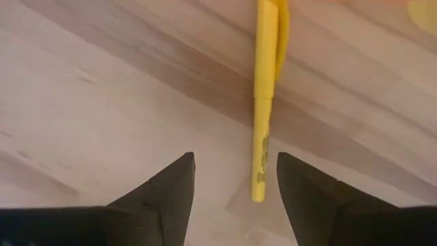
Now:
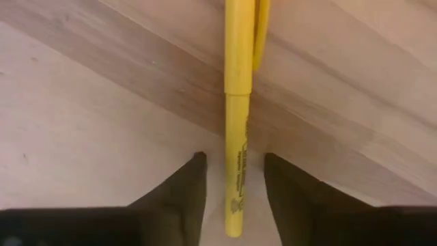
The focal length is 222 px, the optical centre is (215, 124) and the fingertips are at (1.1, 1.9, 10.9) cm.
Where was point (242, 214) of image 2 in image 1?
[264, 185]
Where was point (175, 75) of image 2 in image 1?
[217, 83]
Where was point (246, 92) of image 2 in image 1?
[270, 96]
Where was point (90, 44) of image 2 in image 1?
[157, 61]
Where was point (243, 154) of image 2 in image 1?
[266, 139]
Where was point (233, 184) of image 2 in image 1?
[258, 159]
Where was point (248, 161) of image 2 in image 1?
[270, 144]
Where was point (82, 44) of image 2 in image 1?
[152, 61]
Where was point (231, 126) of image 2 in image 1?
[258, 120]
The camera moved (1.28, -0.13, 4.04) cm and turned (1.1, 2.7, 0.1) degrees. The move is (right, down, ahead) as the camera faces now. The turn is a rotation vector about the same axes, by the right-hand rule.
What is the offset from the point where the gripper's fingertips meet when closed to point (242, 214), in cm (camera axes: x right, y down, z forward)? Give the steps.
Match in image 1: (264, 185)
Lens distortion: small
Without the rotation = (264, 185) rotated by (-1.1, -2.7, -0.1) degrees = (253, 189)
Parallax in y = 189 - 214 = -25 px
Pixels from centre = 189 - 124 = 65 px
Depth = (focal length * move down - pixels from centre * move ahead) / parallax = (222 * (-0.13) - 65 * 4.04) / (-25) = (-28.86 - 262.6) / (-25) = -291.46 / (-25) = 11.7 cm
Right of the camera = (x - centre x) * depth / focal length = (242 - 215) * 11.7 / 222 = 1.4 cm
Down from the camera = (y - centre y) * depth / focal length = (214 - 124) * 11.7 / 222 = 4.7 cm
Offset = (right, down, depth) - fingertips = (1.4, 4.7, 11.7) - (1.1, 1.9, 10.9) = (0.3, 2.8, 0.8) cm
Between the fingers? no
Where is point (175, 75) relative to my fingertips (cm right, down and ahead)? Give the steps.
Match in image 1: (217, 83)
Lens distortion: small
Without the rotation = (217, 83) rotated by (-1.1, -2.7, -0.1) degrees = (206, 87)
Parallax in x = 206 - 175 = 31 px
Pixels from centre = 206 - 215 = -9 px
Depth = (focal length * move right - pixels from centre * move ahead) / parallax = (222 * 1.28 - (-9) * 4.04) / 31 = (284.16 - (-36.36)) / 31 = 320.52 / 31 = 10.3 cm
Right of the camera = (x - centre x) * depth / focal length = (175 - 215) * 10.3 / 222 = -1.9 cm
Down from the camera = (y - centre y) * depth / focal length = (75 - 124) * 10.3 / 222 = -2.3 cm
Offset = (right, down, depth) - fingertips = (-1.9, -2.3, 10.3) - (1.1, 1.9, 10.9) = (-3.0, -4.2, -0.6) cm
Between the fingers? no
